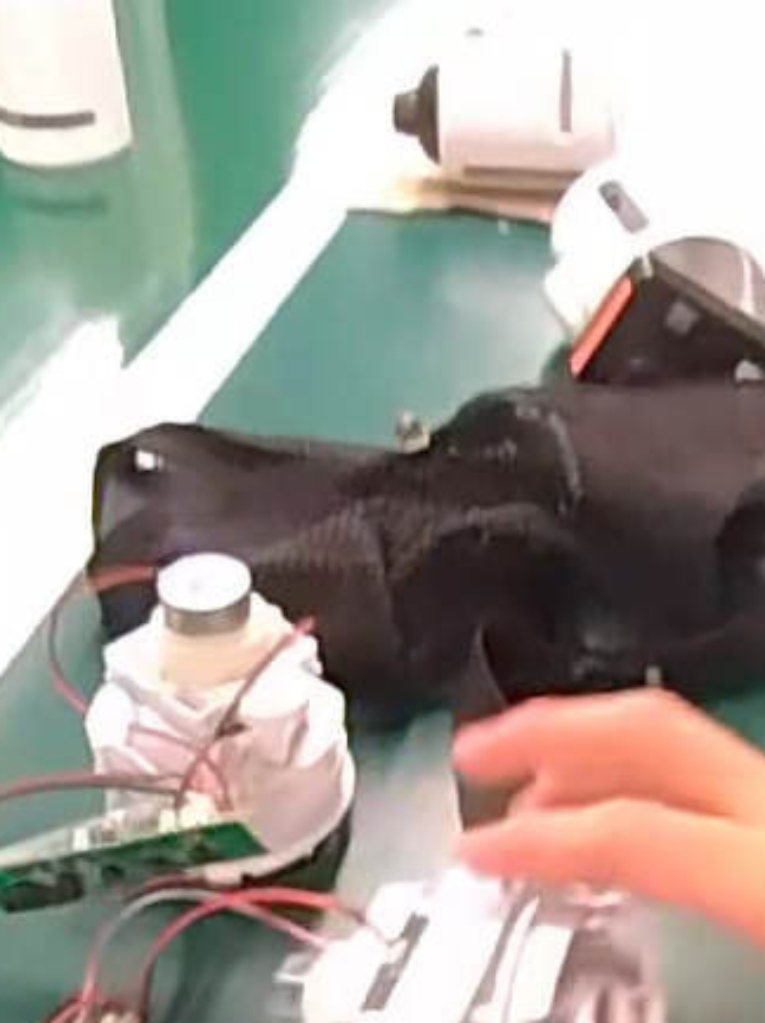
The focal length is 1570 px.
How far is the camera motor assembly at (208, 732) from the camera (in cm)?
42.6
